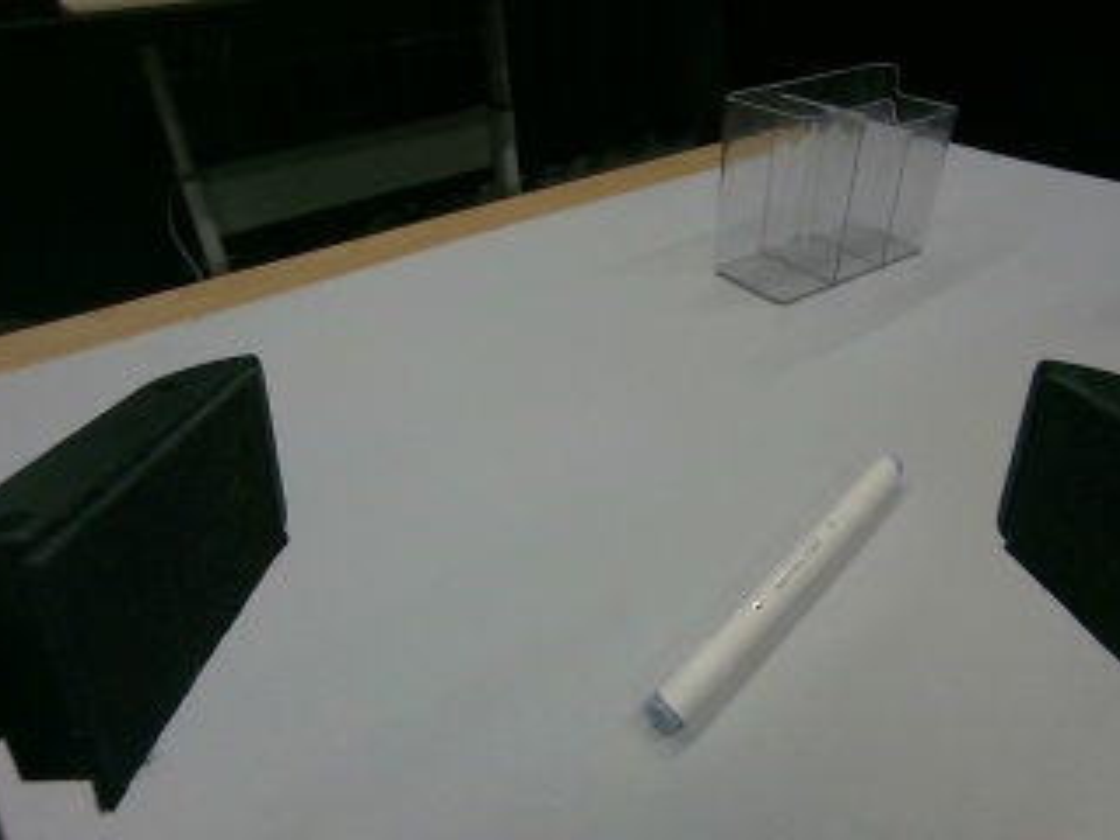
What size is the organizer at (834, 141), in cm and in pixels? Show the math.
Real span ≈ 13.1 cm
Edge pixels: (826, 288), (843, 72)
Apparent span = sqrt((843 - 826)^2 + (288 - 72)^2) = 217 px
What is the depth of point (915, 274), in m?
0.448
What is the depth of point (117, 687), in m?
0.065
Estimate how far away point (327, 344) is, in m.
0.406
